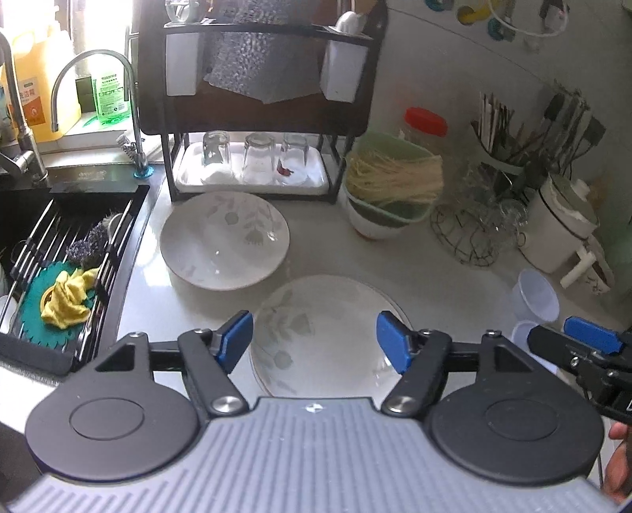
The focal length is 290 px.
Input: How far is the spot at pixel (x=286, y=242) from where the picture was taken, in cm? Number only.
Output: 41.1
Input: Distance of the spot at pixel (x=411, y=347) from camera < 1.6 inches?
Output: No
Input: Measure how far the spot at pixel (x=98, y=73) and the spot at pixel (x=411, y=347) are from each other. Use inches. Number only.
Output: 28.0
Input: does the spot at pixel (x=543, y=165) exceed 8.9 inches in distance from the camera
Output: Yes
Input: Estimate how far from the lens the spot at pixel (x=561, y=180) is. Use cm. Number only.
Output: 47.3
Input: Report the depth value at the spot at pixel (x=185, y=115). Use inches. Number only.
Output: 15.4
